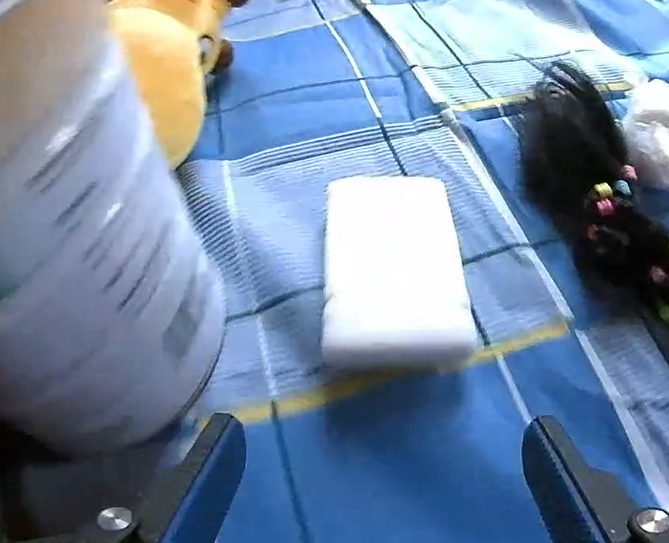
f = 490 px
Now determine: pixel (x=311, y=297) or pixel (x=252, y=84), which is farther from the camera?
pixel (x=252, y=84)

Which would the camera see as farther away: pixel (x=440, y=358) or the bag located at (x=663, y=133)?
the bag located at (x=663, y=133)

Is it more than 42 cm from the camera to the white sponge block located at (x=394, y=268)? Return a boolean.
false

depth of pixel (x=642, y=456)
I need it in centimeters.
15.5 cm

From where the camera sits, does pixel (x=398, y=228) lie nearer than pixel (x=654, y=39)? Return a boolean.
true

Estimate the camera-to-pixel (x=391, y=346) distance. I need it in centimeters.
17.5 cm

